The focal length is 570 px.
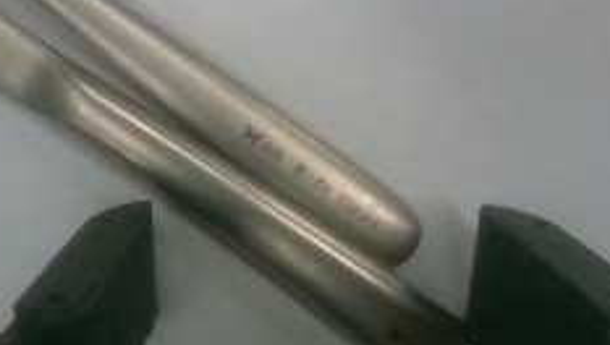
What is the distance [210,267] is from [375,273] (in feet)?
0.102

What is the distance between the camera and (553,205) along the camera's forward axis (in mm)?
115

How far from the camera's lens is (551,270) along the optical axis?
7.4 centimetres

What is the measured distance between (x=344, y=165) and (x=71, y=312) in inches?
2.37

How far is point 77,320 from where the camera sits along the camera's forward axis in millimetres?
60

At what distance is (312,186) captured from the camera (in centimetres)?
10.8

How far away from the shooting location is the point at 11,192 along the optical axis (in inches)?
3.96

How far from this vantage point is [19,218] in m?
0.101

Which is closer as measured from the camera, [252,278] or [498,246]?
[498,246]

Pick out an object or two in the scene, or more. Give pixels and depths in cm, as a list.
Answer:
- fork handle (231, 126): 10.5 cm
- knife handle (270, 244): 10.6 cm

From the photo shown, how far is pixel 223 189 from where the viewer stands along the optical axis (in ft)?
0.344

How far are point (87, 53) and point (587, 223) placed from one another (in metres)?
0.101

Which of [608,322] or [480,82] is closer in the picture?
[608,322]

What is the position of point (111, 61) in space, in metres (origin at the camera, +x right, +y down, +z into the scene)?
(-0.035, -0.020, 0.102)

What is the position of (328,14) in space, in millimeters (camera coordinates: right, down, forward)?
(4, -29, 107)

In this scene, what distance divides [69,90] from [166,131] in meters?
0.019

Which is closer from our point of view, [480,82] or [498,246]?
[498,246]

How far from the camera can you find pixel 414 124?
110 millimetres
